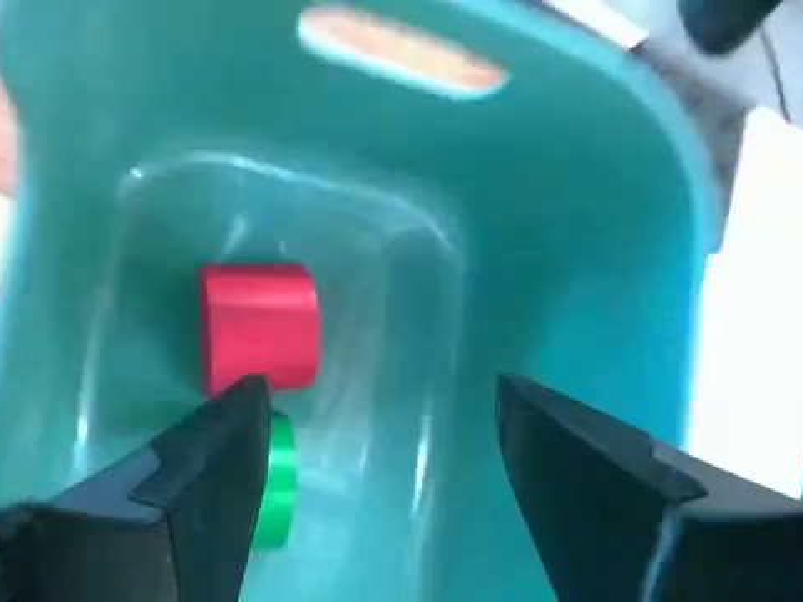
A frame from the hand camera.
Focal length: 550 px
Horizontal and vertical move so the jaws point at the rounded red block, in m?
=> left by 0.031 m, then up by 0.009 m
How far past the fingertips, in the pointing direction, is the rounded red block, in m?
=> 0.034 m
